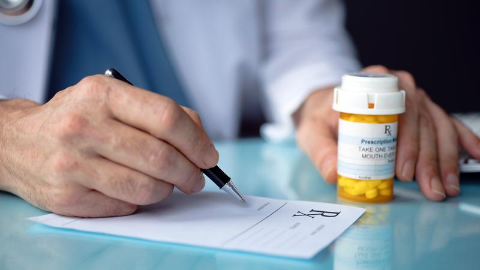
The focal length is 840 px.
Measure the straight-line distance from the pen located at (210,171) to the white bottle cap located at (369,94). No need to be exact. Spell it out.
four inches
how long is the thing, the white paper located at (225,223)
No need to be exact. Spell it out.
six inches
